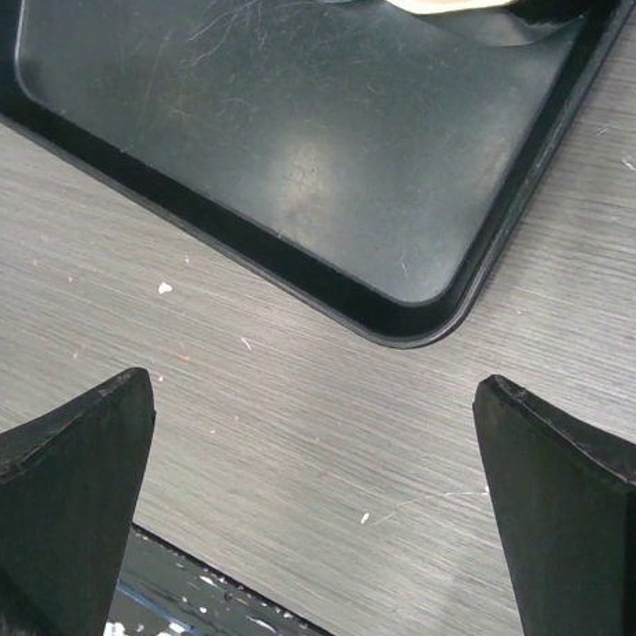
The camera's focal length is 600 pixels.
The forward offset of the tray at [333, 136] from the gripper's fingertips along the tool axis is 7.0 inches.
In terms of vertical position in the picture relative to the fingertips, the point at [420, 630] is further down.
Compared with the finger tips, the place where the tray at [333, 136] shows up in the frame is higher.
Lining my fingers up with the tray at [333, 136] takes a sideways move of 0.3 inches right.
